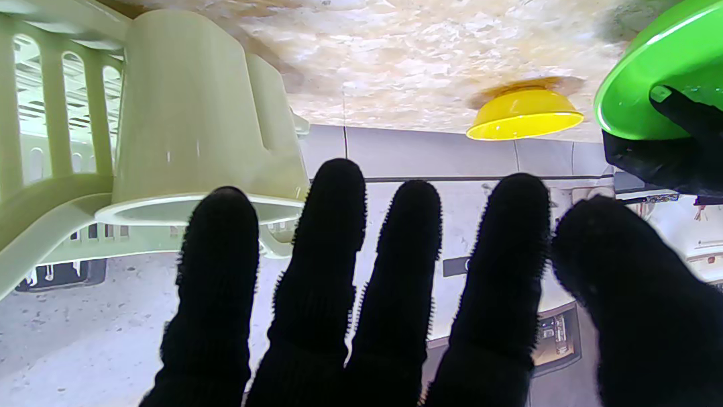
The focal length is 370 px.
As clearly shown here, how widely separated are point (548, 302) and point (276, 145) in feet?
3.049

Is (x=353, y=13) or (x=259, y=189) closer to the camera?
(x=259, y=189)

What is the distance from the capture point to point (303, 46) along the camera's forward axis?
34.3cm

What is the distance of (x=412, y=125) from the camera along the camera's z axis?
68.0cm

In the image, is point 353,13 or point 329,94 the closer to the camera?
point 353,13

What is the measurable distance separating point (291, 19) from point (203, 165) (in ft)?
0.601

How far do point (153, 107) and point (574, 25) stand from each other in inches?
13.71

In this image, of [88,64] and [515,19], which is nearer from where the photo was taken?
[88,64]

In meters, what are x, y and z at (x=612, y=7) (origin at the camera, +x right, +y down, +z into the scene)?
(0.208, -0.162, 0.305)

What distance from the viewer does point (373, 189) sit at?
68.7 centimetres

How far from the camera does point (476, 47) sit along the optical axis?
36.5cm

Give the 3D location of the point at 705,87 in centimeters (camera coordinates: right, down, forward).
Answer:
(35.5, -11.9, 37.4)

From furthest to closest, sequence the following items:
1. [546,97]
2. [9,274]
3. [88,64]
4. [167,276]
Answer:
[167,276] > [546,97] > [88,64] > [9,274]

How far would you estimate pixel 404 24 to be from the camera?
31.5 centimetres

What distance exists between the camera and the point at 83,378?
0.478 meters

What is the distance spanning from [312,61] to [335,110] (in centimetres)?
17.7

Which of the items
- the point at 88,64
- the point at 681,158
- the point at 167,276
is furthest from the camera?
the point at 167,276

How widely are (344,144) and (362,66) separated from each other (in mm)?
274

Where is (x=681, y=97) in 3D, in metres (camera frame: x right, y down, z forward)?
(0.292, -0.096, 0.331)

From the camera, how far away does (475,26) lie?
1.066 feet

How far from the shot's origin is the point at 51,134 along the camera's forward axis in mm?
174

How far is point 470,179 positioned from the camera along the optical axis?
2.677 ft

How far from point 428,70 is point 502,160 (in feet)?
1.711
